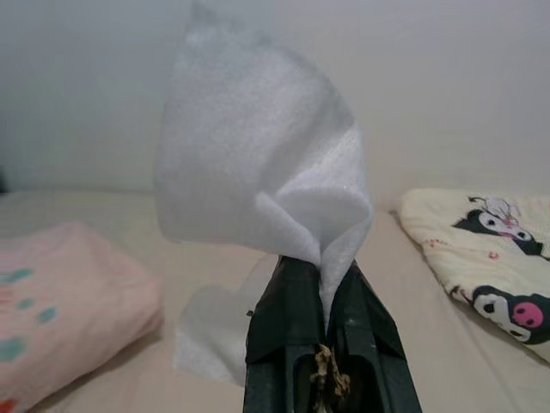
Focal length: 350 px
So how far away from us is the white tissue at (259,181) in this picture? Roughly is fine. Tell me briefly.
The white tissue at (259,181) is at a depth of 8 centimetres.
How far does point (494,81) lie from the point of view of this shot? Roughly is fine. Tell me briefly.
The estimated depth of point (494,81) from the camera is 88 centimetres.
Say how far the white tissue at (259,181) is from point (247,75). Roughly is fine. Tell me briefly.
The distance of the white tissue at (259,181) from point (247,75) is about 3 centimetres.
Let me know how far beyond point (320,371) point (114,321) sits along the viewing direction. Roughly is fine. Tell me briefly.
Relative to the camera, point (114,321) is deeper than point (320,371) by 43 centimetres.
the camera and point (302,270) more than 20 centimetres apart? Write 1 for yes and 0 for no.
0
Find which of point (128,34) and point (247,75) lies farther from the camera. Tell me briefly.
When point (128,34) and point (247,75) are compared by camera distance, the farther is point (128,34).
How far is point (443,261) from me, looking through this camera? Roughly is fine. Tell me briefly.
From where the picture was taken, point (443,261) is about 75 centimetres away.
